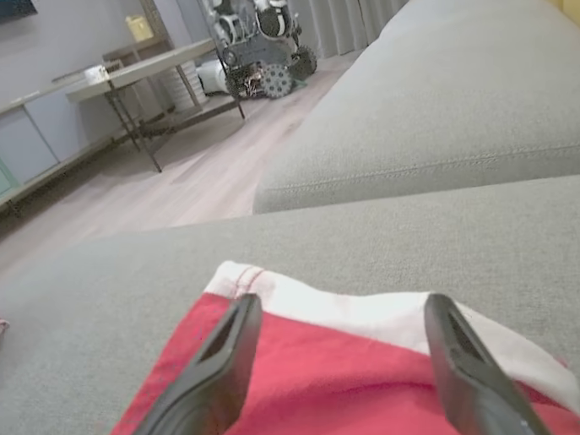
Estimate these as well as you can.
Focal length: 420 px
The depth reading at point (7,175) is 2.12m.
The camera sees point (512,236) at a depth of 0.26m.
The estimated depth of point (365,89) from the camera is 0.79m.
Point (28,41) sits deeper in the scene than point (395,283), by 2.39m.
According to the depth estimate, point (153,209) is 1.77m from the camera.
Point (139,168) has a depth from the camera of 2.40m.
